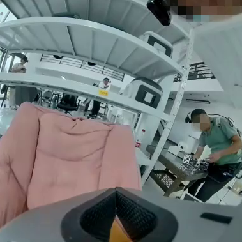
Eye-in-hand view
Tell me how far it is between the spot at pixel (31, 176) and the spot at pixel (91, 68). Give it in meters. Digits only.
5.57

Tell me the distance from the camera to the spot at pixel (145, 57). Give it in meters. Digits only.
0.74

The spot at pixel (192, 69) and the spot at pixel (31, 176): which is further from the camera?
spot at pixel (192, 69)

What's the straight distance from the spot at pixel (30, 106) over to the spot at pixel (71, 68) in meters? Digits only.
5.47

